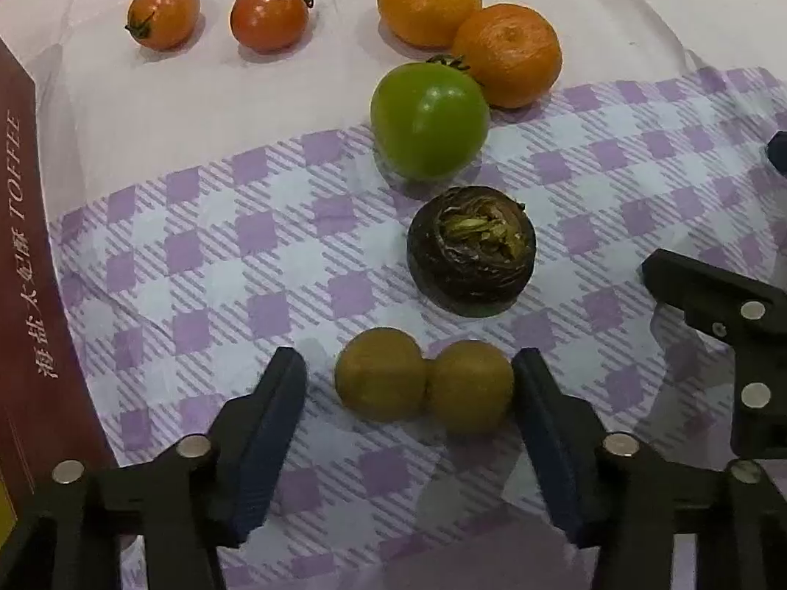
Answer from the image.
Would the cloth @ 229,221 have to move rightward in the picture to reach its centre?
yes
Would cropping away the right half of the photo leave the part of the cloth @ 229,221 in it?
yes
